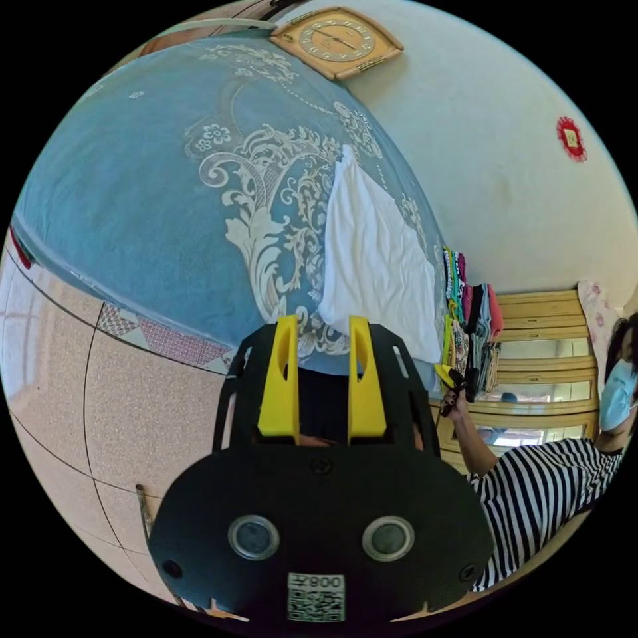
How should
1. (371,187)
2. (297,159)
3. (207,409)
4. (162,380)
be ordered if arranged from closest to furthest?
(297,159) < (371,187) < (162,380) < (207,409)

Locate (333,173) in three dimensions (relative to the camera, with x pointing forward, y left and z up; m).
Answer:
(0.295, -0.022, 0.295)

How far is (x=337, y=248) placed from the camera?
0.266 metres

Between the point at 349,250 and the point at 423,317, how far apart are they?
0.397m

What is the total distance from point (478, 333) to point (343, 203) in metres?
1.553

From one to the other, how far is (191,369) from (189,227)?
2.083 ft

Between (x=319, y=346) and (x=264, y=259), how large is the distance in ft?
0.443

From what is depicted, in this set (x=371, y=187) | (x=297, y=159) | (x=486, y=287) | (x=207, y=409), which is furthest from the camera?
(x=486, y=287)

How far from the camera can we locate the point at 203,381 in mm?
616

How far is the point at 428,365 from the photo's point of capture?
1.992 feet

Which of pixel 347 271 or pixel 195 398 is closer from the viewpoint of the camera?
pixel 347 271

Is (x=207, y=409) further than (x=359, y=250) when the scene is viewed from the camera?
Yes

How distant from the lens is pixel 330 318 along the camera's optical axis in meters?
0.249

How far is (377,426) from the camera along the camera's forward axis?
0.205 ft

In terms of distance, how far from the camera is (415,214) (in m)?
0.655

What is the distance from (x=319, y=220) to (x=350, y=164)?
187mm

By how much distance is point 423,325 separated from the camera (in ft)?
1.789

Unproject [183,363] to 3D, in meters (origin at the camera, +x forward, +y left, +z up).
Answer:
(0.569, 0.515, -0.148)

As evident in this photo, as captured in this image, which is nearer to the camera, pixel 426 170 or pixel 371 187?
pixel 371 187

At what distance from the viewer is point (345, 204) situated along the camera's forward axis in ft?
0.928

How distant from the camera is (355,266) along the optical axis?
30.1 cm

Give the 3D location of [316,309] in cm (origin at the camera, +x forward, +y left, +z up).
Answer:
(24.7, 0.8, 1.9)
